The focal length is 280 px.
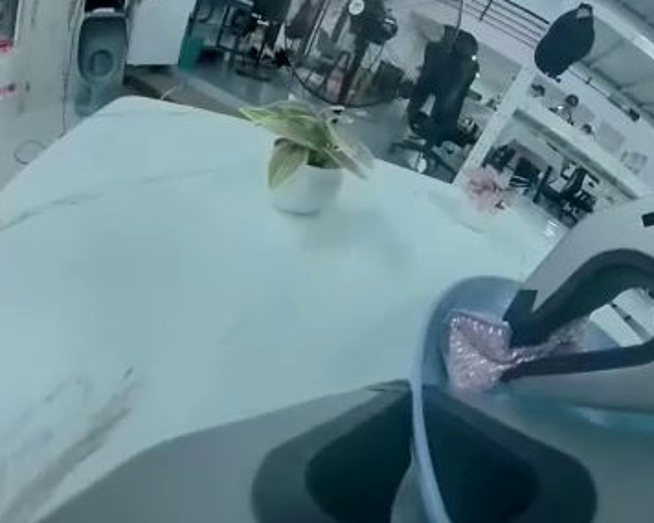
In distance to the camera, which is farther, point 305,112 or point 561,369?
point 305,112

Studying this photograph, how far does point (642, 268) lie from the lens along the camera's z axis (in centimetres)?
6.3

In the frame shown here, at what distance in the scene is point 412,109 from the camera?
196.3 centimetres

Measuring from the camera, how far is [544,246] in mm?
390

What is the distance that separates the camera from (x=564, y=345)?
10.6 centimetres

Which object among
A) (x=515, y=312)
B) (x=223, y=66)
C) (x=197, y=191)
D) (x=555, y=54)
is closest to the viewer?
(x=515, y=312)

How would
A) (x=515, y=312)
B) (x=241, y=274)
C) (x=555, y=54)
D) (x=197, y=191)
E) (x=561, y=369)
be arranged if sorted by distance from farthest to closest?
(x=555, y=54)
(x=197, y=191)
(x=241, y=274)
(x=515, y=312)
(x=561, y=369)

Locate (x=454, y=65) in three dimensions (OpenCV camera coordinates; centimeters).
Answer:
(79.7, -138.4, 151.9)

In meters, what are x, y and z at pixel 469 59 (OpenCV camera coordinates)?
(0.873, -1.396, 1.439)

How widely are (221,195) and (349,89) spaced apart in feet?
4.11

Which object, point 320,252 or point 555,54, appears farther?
point 555,54

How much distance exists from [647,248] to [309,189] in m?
0.19

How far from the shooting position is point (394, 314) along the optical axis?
16.6 centimetres

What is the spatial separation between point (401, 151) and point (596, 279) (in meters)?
2.57

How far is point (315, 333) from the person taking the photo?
141mm

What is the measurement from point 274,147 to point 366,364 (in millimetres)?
141

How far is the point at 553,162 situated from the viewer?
1628 mm

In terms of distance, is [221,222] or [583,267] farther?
[221,222]

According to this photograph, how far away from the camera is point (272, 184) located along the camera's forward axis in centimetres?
16.9

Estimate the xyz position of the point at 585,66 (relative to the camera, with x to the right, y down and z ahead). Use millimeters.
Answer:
(1171, -985, 776)

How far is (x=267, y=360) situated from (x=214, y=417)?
33 mm

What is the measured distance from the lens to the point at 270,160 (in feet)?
0.56

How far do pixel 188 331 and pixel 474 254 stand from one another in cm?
26.5
